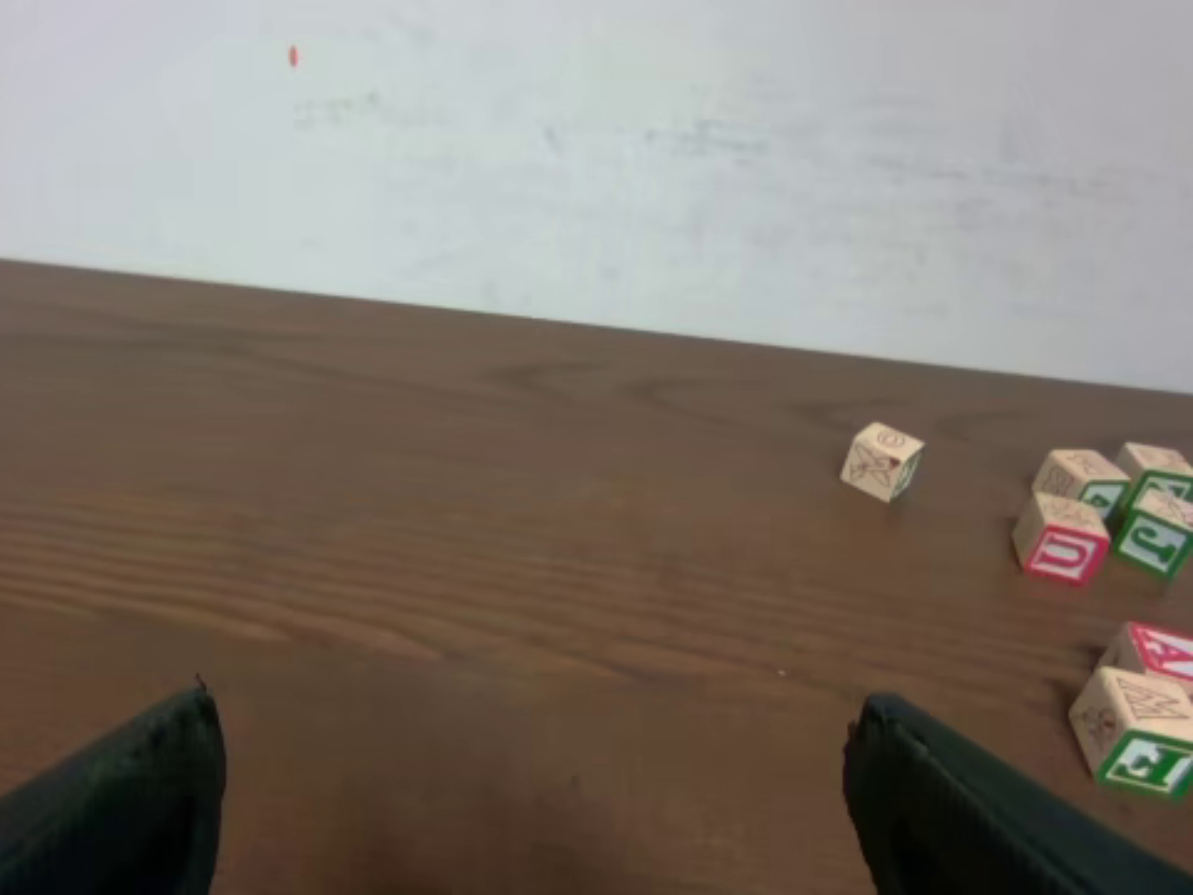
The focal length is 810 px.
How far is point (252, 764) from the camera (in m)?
0.273
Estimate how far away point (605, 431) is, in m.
0.484
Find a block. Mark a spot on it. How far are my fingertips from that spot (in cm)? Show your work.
Where the fingertips would meet: pixel (530, 734), depth ≈ 9.5 cm
Block: pixel (1147, 744), depth ≈ 28.6 cm
Ahead = object depth − fingertip depth = 28.6 − 9.5 = 19.1 cm
Right of the fingertips ≈ 21.9 cm
Down from the fingertips ≈ 7.2 cm
Total distance = √(ahead² + right² + down²) = √(19.1² + 21.9² + 7.2²) = 29.9 cm
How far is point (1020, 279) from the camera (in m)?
0.575
